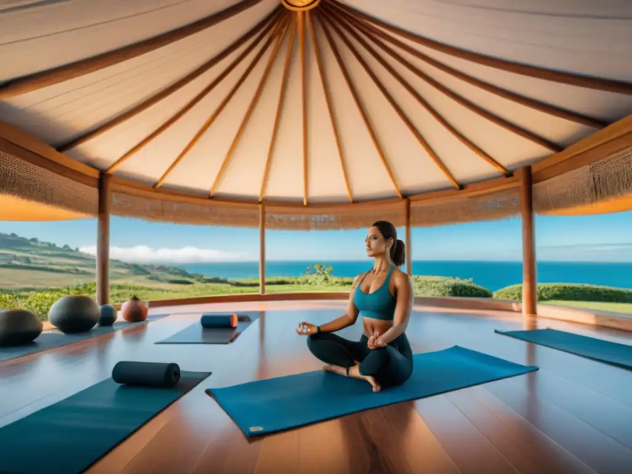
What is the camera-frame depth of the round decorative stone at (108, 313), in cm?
446.9
